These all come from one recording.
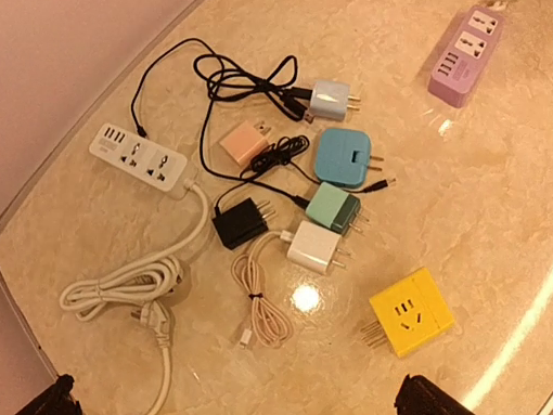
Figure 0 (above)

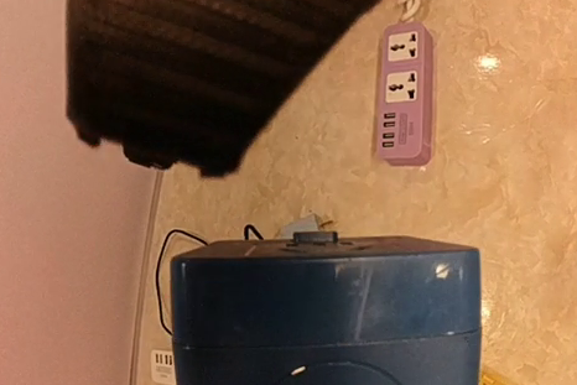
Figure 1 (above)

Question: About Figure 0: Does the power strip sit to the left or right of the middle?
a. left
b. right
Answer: a

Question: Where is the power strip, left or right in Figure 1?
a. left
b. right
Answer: b

